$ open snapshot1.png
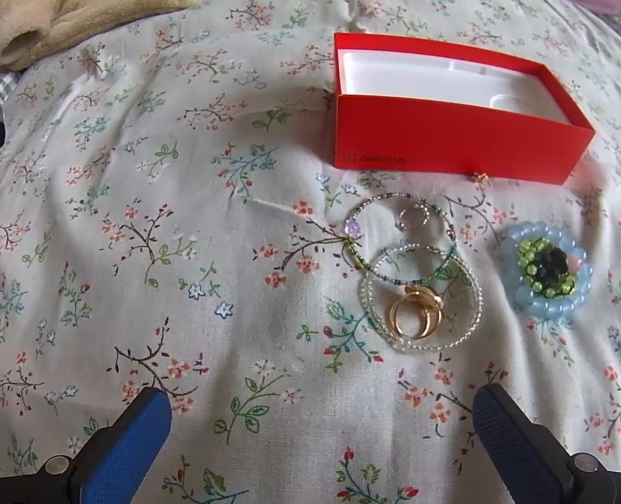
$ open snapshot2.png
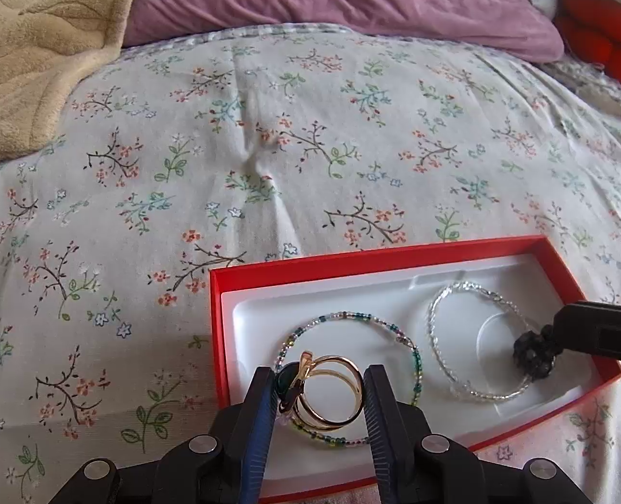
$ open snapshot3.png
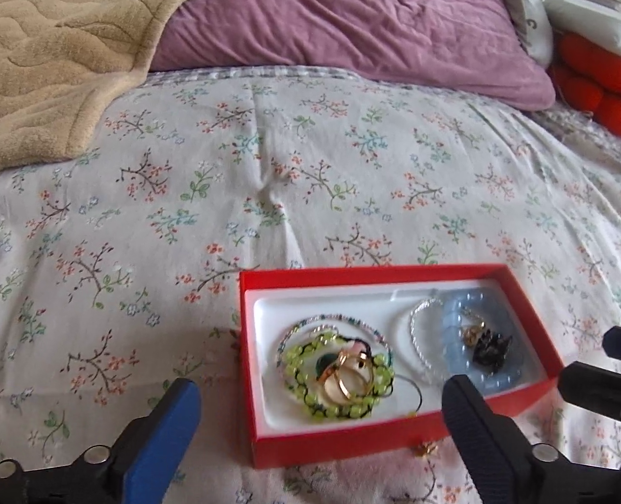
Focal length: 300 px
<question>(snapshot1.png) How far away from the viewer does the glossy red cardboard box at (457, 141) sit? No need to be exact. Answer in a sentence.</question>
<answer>The glossy red cardboard box at (457, 141) appears at a camera distance of 20cm.</answer>
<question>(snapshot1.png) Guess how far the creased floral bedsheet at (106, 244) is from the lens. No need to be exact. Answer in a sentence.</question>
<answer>Relative to the camera, the creased floral bedsheet at (106, 244) sits at a depth of 21cm.</answer>
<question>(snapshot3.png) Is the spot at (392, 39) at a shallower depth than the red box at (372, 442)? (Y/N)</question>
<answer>N</answer>
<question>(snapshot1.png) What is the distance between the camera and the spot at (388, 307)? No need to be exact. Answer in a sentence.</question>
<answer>The z-distance from the camera to the spot at (388, 307) is 18cm.</answer>
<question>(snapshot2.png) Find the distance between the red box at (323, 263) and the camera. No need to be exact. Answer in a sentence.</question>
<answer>The distance from the camera to the red box at (323, 263) comes out to 15cm.</answer>
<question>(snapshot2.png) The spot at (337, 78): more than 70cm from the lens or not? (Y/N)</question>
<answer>N</answer>
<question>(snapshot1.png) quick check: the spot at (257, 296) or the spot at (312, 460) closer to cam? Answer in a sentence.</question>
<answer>Of the spot at (312, 460) and the spot at (257, 296), the one nearer the lens is the spot at (312, 460).</answer>
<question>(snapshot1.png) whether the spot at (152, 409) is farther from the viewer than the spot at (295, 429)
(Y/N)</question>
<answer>N</answer>
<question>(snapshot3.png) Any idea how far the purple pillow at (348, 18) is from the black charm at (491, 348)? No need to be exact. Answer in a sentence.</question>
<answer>Measured point to point, the purple pillow at (348, 18) and the black charm at (491, 348) are 57cm apart.</answer>
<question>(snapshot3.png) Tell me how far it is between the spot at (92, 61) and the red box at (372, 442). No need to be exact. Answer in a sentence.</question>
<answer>The red box at (372, 442) lies at a distance from the spot at (92, 61) of about 59cm.</answer>
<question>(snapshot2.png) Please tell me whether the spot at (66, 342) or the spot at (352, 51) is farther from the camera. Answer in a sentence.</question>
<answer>Of the two, the spot at (66, 342) and the spot at (352, 51), the farther is the spot at (352, 51).</answer>
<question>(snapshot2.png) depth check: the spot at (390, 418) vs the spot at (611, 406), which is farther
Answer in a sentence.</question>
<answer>Of the two, the spot at (390, 418) and the spot at (611, 406), the farther is the spot at (611, 406).</answer>
